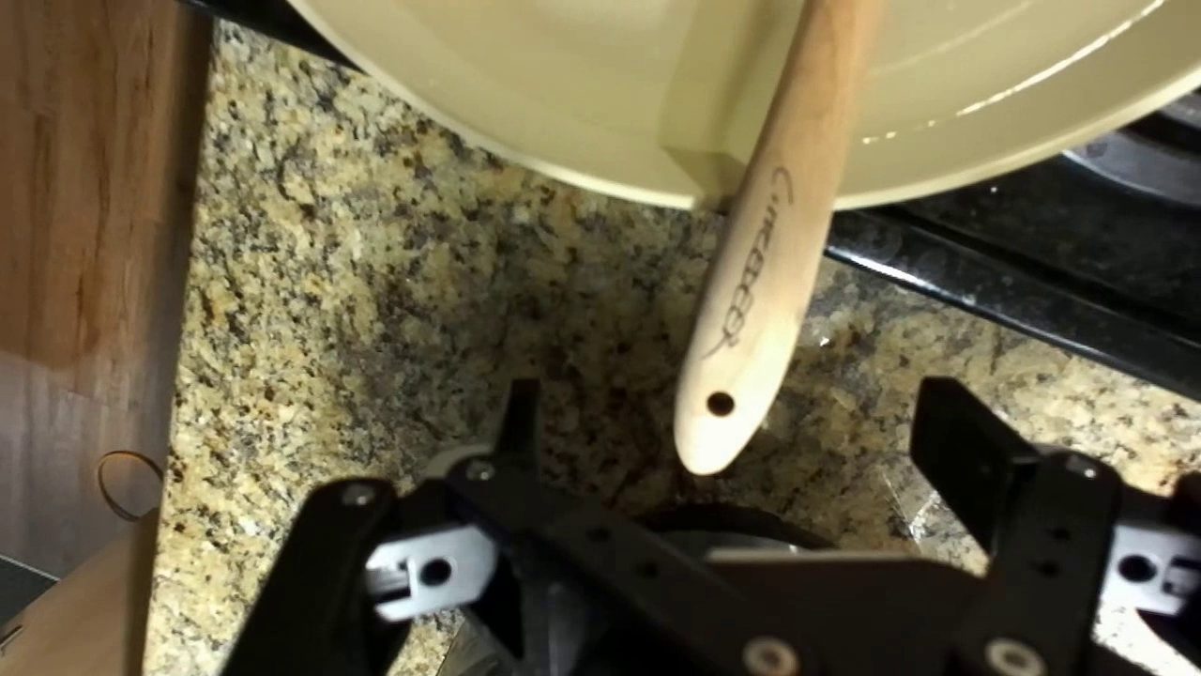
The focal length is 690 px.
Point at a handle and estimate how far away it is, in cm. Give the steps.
Location: (761, 283)
Edge pixels: (730, 217), (822, 248)
Size in the image = √((822 - 730)² + (248 - 217)²) = 97 px
True size ≈ 2.0 cm
Depth = focal length × true size / size in the image = 690 × 2.0 / 97 = 14.2 cm
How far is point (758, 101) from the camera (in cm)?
18.5
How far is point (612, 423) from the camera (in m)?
0.322
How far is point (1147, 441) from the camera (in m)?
0.285
